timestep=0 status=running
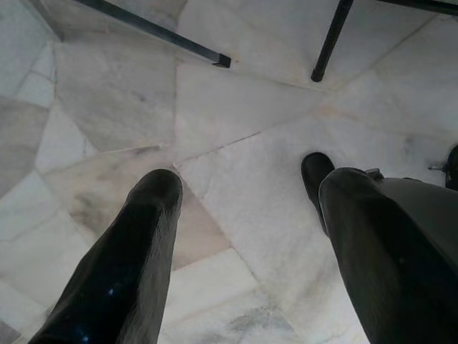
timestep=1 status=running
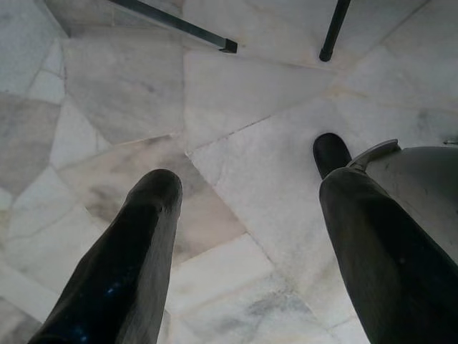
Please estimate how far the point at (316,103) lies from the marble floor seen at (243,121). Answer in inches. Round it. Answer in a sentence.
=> The actual distance between the point at (316,103) and the marble floor seen at (243,121) is close to 6 in.
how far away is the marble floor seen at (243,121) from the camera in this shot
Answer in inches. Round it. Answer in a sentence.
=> The image puts the marble floor seen at (243,121) at a depth of 23 in.
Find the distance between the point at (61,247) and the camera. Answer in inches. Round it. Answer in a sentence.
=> The z-distance from the camera to the point at (61,247) is 28 in.
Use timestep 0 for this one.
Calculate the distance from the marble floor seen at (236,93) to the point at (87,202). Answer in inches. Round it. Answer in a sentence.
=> The segment joining the marble floor seen at (236,93) and the point at (87,202) has a length of 17 in.
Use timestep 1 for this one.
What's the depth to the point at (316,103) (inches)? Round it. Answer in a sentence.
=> The camera is separated from the point at (316,103) by 22 in.
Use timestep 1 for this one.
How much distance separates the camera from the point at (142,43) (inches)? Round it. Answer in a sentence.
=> Looking through the camera, the point at (142,43) is about 24 in away.
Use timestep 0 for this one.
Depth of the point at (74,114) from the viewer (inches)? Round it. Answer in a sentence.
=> Seen from the camera, the point at (74,114) lies at a depth of 25 in.
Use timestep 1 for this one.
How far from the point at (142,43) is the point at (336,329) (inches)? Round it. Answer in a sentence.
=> The distance of the point at (336,329) from the point at (142,43) is about 29 in.
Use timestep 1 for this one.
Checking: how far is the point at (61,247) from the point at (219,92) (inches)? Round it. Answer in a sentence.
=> The Euclidean distance from the point at (61,247) to the point at (219,92) measures 22 in.
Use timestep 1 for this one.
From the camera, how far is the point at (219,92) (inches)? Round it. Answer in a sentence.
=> The distance between the lens and the point at (219,92) is 23 in.
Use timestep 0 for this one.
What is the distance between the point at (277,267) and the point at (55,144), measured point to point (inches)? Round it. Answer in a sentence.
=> A string stretched from the point at (277,267) to the point at (55,144) would measure 23 in.
